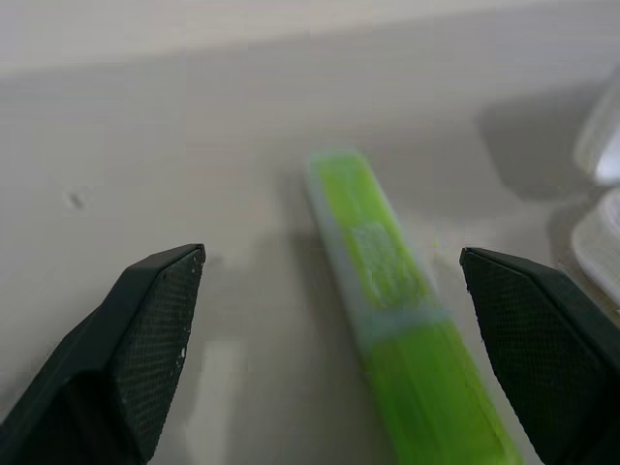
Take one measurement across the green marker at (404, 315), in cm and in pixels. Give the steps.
True span: about 2.5 cm
Endpoints: (357, 339), (438, 300)
Span in the image = sqrt((438 - 357)^2 + (339 - 300)^2) = 90 px
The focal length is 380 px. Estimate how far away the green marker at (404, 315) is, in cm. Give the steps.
Distance = focal length * true span / span in the image = 380 * 2.5 / 90 = 10.6 cm
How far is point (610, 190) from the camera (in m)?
0.145
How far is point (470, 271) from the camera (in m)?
0.093
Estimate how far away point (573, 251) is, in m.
0.130
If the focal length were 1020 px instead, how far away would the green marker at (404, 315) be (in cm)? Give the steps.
Distance = focal length * true span / span in the image = 1020 * 2.5 / 90 = 28.3 cm
